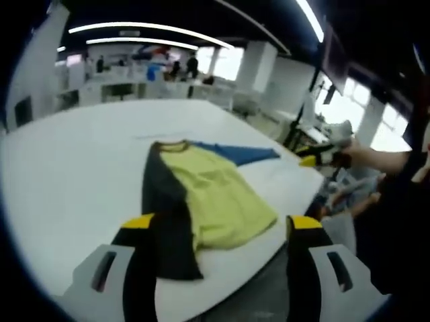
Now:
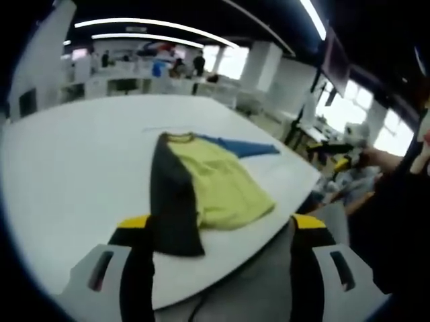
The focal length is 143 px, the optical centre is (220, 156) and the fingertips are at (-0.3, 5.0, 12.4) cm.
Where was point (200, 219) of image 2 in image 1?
[196, 241]
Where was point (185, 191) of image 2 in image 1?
[178, 208]
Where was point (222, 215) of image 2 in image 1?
[219, 234]
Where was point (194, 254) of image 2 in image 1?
[191, 278]
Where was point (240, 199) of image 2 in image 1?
[239, 213]
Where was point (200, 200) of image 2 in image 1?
[195, 219]
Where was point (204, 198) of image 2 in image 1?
[200, 215]
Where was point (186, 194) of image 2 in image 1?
[180, 211]
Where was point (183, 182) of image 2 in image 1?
[176, 197]
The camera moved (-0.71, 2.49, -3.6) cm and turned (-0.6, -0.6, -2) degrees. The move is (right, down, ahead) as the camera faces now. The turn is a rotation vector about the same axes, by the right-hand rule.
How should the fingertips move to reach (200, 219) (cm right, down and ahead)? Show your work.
In image 1: (196, 241)
Lens distortion: too large to triangulate
Estimated depth ≈ 26.0 cm
Right of the camera ≈ -4.0 cm
Down from the camera ≈ 12.3 cm
From the fingertips = (right, down, depth) - fingertips = (-4.0, 12.3, 26.0) - (-0.3, 5.0, 12.4) = (-3.7, 7.3, 13.6) cm
Would the fingertips close on that exact spot? no
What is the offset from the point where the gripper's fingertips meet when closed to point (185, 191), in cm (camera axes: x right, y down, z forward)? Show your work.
In image 1: (178, 208)
Lens distortion: too large to triangulate
Estimated depth ≈ 30.8 cm
Right of the camera ≈ -8.0 cm
Down from the camera ≈ 7.9 cm
From the fingertips = (right, down, depth) - fingertips = (-8.0, 7.9, 30.8) - (-0.3, 5.0, 12.4) = (-7.7, 2.9, 18.4) cm
Would the fingertips close on that exact spot? no
